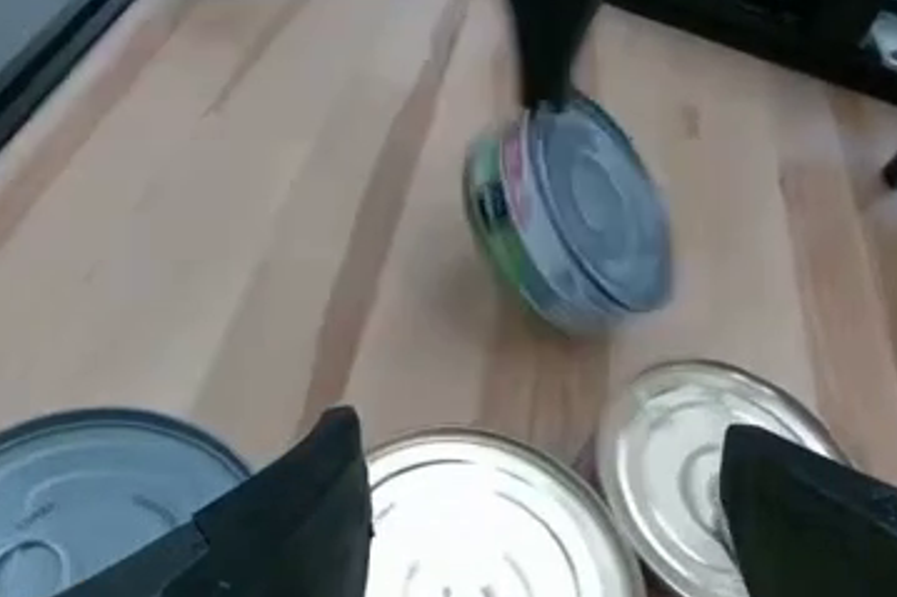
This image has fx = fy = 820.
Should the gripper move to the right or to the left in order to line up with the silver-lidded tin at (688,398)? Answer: right
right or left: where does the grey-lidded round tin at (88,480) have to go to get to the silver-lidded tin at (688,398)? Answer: right
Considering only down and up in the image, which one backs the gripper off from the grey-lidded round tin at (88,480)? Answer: up
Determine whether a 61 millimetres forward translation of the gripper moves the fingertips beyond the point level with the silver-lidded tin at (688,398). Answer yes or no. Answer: no
